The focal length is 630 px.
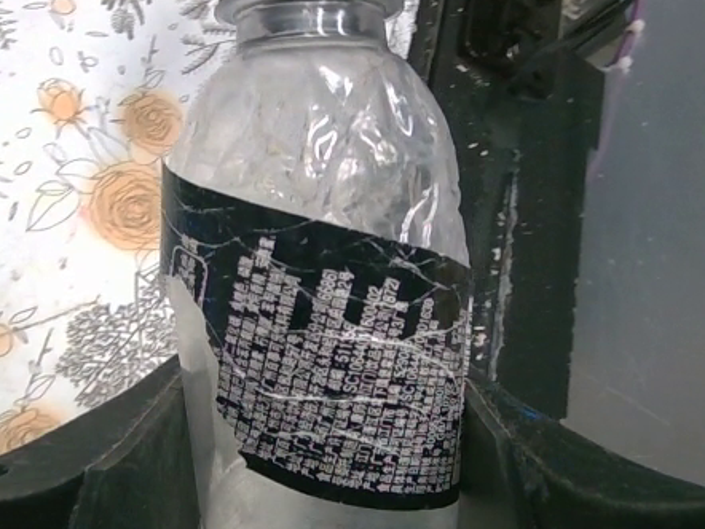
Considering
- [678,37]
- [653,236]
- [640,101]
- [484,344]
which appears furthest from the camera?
[678,37]

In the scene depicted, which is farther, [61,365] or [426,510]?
[61,365]

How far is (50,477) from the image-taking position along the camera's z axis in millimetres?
70

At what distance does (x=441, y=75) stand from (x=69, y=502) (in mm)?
348

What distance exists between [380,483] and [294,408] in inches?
0.69

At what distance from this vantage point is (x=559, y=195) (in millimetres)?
389

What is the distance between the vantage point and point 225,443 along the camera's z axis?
9.6cm

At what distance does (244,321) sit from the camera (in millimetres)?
91

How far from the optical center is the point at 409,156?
3.70 inches

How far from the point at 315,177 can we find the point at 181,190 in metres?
0.02

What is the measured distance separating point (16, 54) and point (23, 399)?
5.69 inches

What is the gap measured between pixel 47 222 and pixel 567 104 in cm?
32.3

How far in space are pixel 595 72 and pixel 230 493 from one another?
1.383ft

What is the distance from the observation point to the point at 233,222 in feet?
0.29

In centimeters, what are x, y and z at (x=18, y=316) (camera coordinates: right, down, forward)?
(-13.0, 2.0, 23.7)

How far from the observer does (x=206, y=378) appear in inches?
3.83

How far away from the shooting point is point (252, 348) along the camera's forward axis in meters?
0.09

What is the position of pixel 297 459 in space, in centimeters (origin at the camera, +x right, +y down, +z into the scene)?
(-0.8, 2.9, 9.2)

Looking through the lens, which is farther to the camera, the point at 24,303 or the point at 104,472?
the point at 24,303

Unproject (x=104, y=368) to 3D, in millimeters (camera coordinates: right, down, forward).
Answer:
(-100, 42, 246)

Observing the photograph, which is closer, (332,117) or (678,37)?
(332,117)

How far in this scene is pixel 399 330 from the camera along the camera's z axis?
92mm

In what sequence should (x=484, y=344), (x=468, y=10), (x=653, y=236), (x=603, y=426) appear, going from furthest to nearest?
(x=653, y=236), (x=468, y=10), (x=603, y=426), (x=484, y=344)
